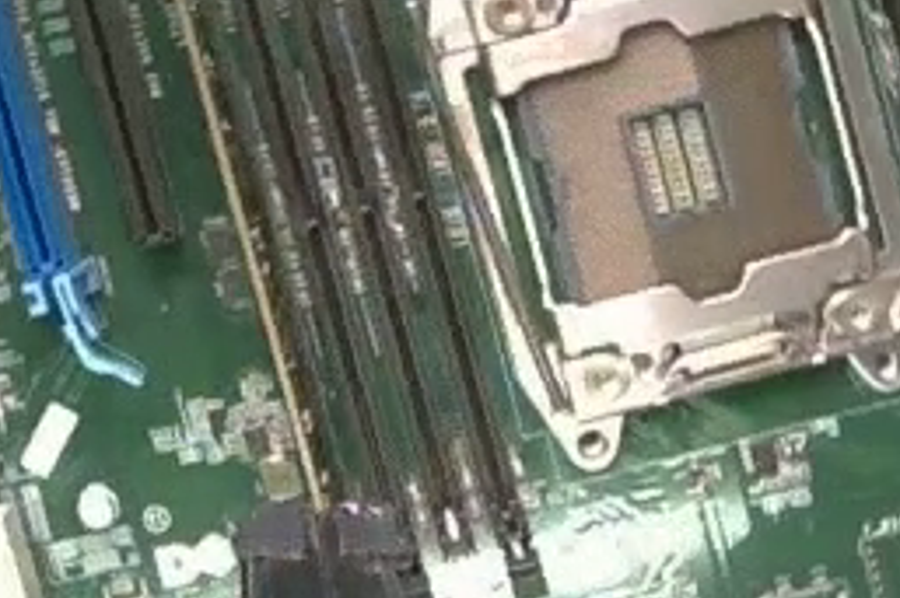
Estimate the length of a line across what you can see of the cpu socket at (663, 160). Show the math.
Physical size ≈ 7.6 cm
Endpoints: (475, 211), (877, 104)
Size in the image = √((877 − 475)² + (211 − 104)²) = 416 px
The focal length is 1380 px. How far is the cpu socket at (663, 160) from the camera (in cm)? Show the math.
Distance from the camera = focal length × physical size / size in the image = 1380 × 7.6 / 416 = 25.2 cm
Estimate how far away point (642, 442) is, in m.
0.257
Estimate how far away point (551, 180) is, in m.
0.253
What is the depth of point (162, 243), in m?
0.257
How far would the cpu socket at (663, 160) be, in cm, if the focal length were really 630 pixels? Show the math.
Distance from the camera = focal length × physical size / size in the image = 630 × 7.6 / 416 = 11.5 cm
